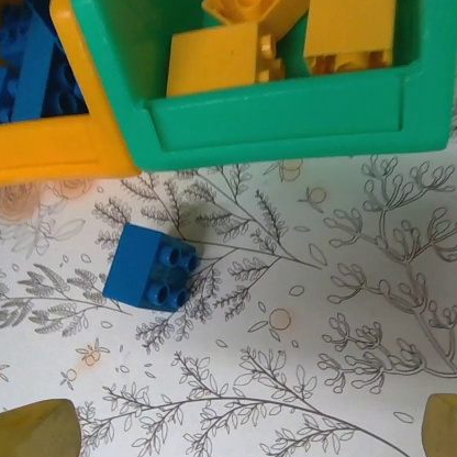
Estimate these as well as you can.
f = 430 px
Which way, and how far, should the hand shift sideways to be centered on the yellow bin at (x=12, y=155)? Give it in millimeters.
108 millimeters left
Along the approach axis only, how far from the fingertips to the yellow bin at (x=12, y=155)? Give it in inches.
5.1 inches
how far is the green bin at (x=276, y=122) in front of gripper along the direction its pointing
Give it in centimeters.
9.0 centimeters
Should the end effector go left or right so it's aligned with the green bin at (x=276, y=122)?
right
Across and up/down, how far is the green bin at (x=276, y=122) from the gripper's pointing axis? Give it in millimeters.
10 millimeters right, 49 millimeters up
